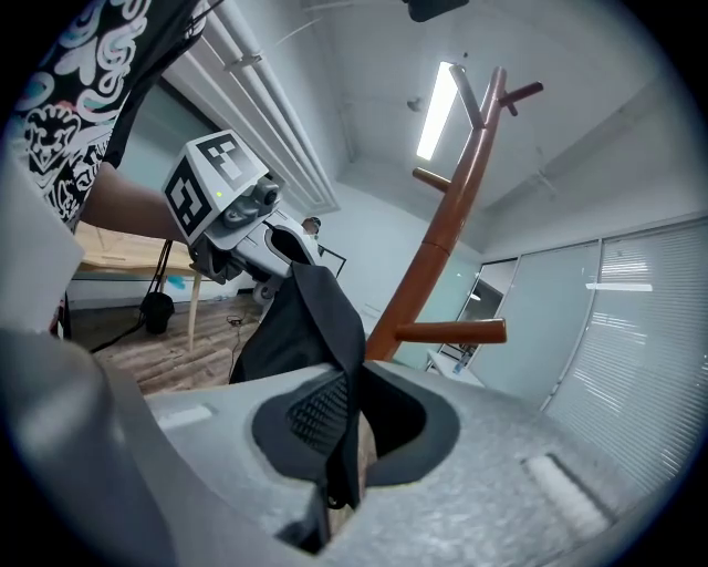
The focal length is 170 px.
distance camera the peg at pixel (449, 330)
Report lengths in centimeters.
About 11.5 cm.
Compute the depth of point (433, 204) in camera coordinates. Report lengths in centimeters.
About 278.8 cm.
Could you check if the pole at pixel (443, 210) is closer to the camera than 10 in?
Yes.
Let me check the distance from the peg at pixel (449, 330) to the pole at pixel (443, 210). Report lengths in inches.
About 4.9 in.
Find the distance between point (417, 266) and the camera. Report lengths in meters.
About 0.161 m.
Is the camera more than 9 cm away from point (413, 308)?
Yes.
